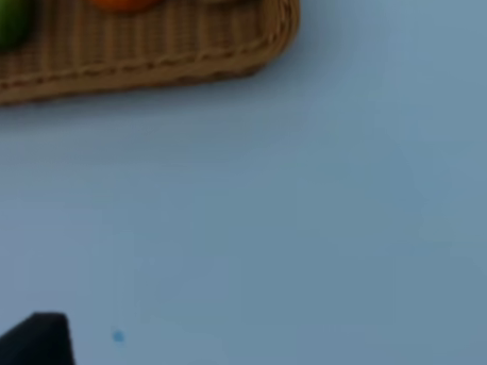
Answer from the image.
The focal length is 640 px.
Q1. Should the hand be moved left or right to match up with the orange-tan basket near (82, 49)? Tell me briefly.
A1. The answer is left.

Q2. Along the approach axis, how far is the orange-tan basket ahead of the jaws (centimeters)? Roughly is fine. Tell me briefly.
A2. 40 cm or so.

